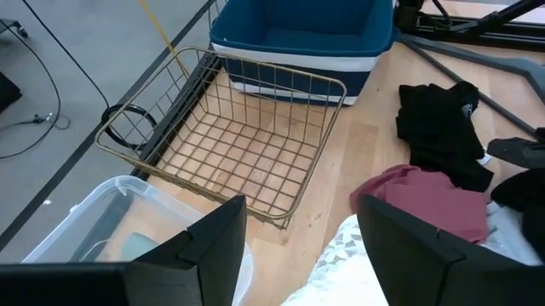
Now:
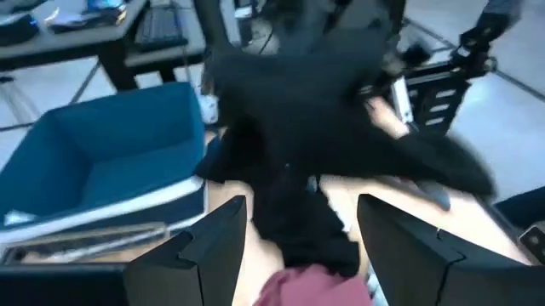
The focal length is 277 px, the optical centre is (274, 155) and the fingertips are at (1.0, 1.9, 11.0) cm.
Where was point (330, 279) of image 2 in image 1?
[452, 186]
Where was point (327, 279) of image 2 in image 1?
[449, 185]
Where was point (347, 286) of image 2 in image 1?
[470, 194]
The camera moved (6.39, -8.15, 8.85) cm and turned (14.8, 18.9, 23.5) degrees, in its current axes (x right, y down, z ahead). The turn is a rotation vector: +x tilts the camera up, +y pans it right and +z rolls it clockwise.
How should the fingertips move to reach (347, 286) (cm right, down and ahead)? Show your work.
Same point in image 1: (470, 194)
Lens distortion: small
Corrected for the turn = (470, 194) rotated by (-14.8, -18.9, -23.5) degrees = (374, 201)
Shift in y = 201 - 286 = -85 px
Pixels from centre = 201 - 155 = 46 px
Depth = (focal length * move down - pixels from centre * move ahead) / shift = (277 * (-8.15) - 46 * 8.85) / (-85) = (-2257.55 - 407.1) / (-85) = -2664.65 / (-85) = 31.3 cm
Right of the camera = (x - centre x) * depth / focal length = (347 - 274) * 31.3 / 277 = 8.2 cm
Down from the camera = (y - centre y) * depth / focal length = (286 - 155) * 31.3 / 277 = 14.8 cm
From the fingertips = (right, down, depth) - fingertips = (8.2, 14.8, 31.3) - (1.0, 1.9, 11.0) = (7.2, 12.9, 20.3) cm
Would the fingertips close on that exact spot? no
